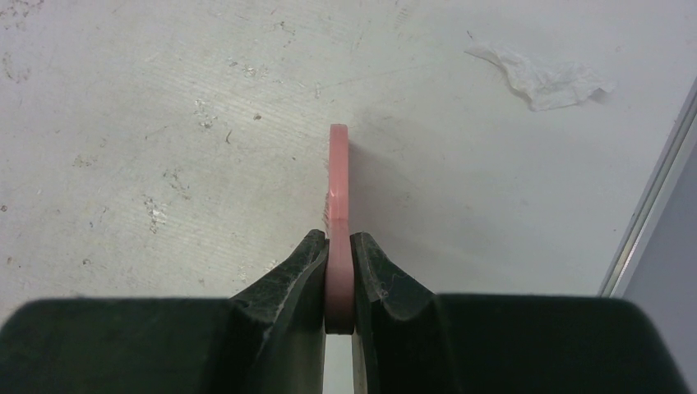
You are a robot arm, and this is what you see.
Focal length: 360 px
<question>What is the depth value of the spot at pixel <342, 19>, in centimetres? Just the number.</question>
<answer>27.6</answer>
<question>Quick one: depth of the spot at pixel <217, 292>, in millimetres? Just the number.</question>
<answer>292</answer>
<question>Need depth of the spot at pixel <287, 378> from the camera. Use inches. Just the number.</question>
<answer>2.4</answer>
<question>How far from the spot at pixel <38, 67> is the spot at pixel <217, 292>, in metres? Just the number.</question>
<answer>0.227</answer>
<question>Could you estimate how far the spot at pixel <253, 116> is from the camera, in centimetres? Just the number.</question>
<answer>28.1</answer>
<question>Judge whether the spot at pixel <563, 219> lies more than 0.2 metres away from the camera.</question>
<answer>yep</answer>
